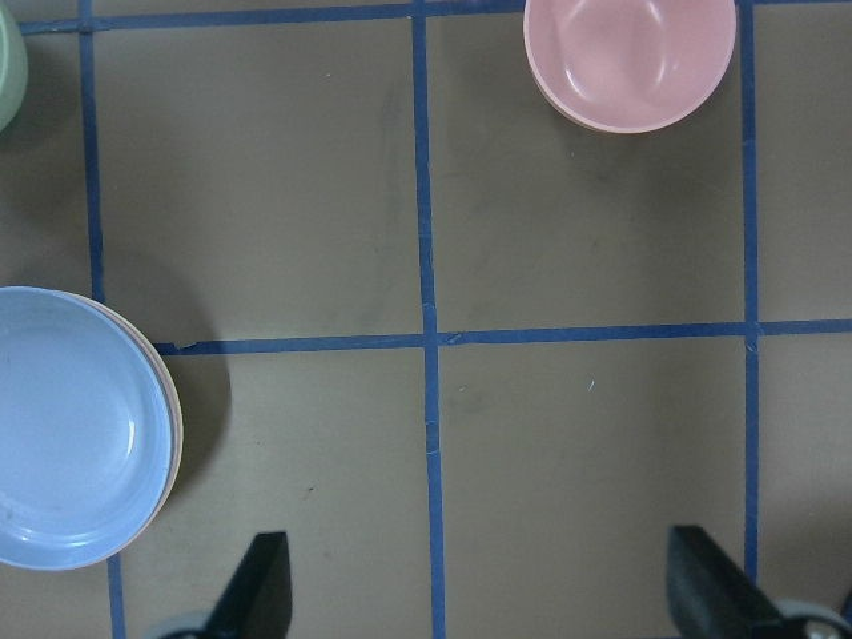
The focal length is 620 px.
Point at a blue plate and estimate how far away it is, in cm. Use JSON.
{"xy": [67, 426], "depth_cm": 45.7}
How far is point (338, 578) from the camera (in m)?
0.47
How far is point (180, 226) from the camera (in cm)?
45.8
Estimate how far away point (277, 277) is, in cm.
45.9
